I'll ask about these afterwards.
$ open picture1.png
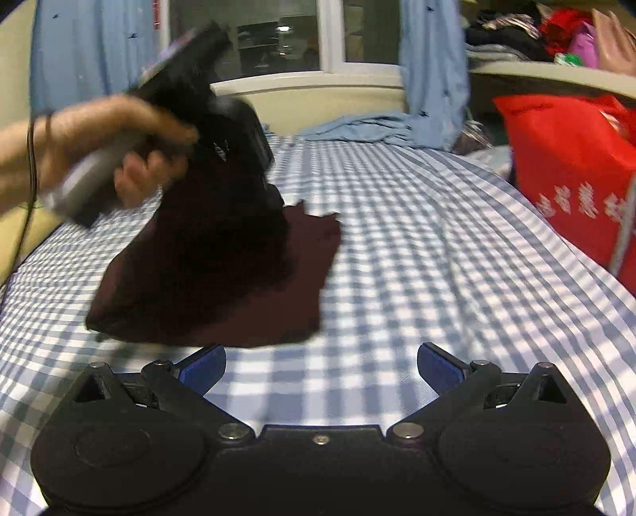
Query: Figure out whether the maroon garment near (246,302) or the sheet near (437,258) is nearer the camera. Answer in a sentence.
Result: Between the sheet near (437,258) and the maroon garment near (246,302), the one more in the foreground is the maroon garment.
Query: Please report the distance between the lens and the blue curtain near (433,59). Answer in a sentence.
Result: Looking through the camera, the blue curtain near (433,59) is about 87.3 centimeters away.
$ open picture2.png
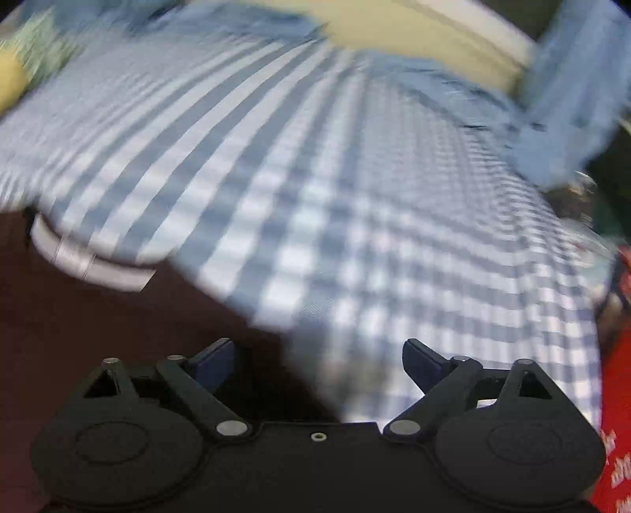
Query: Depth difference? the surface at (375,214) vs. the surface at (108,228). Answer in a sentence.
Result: Relative to the surface at (108,228), the surface at (375,214) is further back by 10.6 centimeters.
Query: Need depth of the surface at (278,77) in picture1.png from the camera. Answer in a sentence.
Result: The distance between the lens and the surface at (278,77) in picture1.png is 115.3 centimeters.
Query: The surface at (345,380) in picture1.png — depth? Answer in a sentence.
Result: The surface at (345,380) in picture1.png is at a depth of 23.7 centimeters.
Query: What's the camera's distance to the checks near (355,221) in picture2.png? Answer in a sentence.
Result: Along the camera's viewing axis, the checks near (355,221) in picture2.png is 33.3 centimeters out.
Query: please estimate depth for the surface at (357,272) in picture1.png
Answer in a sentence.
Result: The camera is separated from the surface at (357,272) in picture1.png by 36.5 centimeters.
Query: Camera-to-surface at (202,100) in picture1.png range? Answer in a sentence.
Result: As far as I can tell, the surface at (202,100) in picture1.png is 18.3 centimeters from the camera.
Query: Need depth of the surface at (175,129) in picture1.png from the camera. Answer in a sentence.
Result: The distance between the lens and the surface at (175,129) in picture1.png is 18.0 centimeters.
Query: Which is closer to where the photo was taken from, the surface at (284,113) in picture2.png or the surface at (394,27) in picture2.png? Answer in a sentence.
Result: Between the surface at (394,27) in picture2.png and the surface at (284,113) in picture2.png, the nearer to the camera turns out to be the surface at (284,113) in picture2.png.
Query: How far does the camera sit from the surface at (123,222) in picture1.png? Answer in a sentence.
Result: The camera sees the surface at (123,222) in picture1.png at a depth of 57.0 centimeters.
